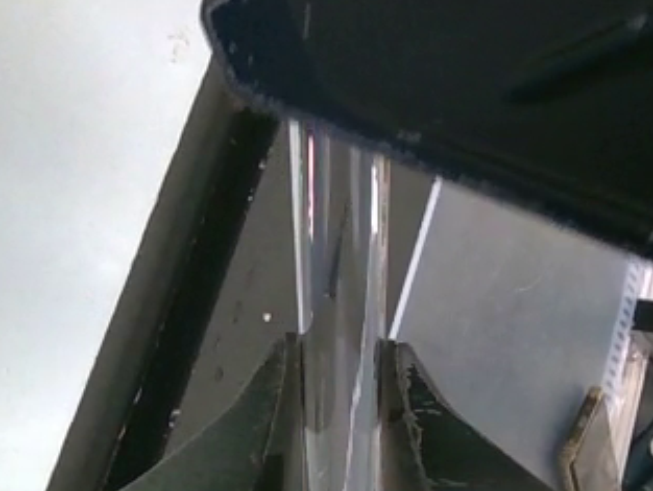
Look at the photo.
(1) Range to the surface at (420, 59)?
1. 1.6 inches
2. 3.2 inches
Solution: 2. 3.2 inches
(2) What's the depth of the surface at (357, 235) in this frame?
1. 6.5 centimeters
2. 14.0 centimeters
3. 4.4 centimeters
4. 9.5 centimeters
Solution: 2. 14.0 centimeters
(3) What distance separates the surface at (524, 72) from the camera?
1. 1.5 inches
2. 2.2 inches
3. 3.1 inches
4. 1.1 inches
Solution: 3. 3.1 inches
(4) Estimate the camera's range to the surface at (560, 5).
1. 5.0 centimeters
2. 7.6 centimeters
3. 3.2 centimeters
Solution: 2. 7.6 centimeters
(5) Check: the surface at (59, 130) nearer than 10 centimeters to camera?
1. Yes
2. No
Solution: 2. No
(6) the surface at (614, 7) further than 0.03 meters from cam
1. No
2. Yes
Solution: 2. Yes
